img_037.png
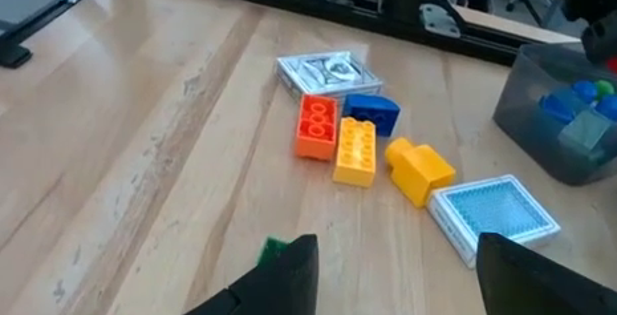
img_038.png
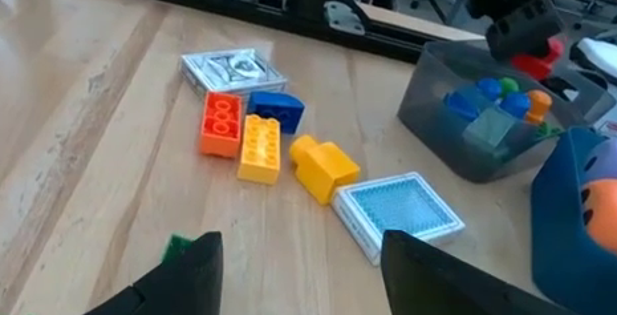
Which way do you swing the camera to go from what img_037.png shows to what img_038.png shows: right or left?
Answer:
right
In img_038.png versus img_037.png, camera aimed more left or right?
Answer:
right
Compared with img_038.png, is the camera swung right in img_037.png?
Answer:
no
